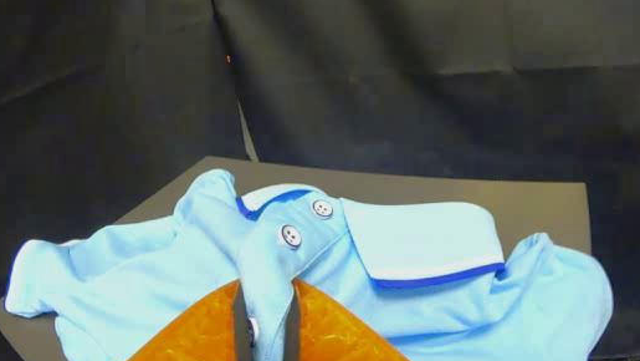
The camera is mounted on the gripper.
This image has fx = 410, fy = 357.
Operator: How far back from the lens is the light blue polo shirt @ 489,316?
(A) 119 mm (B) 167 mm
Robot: B
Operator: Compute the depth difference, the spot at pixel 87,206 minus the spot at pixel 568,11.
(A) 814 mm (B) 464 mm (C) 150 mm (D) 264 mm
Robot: C
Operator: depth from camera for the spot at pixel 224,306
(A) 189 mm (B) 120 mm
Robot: B
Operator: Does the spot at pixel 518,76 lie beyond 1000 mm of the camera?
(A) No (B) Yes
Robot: A
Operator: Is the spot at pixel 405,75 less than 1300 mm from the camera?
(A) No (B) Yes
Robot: B
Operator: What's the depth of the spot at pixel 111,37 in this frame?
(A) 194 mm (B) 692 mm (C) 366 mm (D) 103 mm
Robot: B
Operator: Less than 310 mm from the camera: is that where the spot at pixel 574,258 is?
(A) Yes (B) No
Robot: A
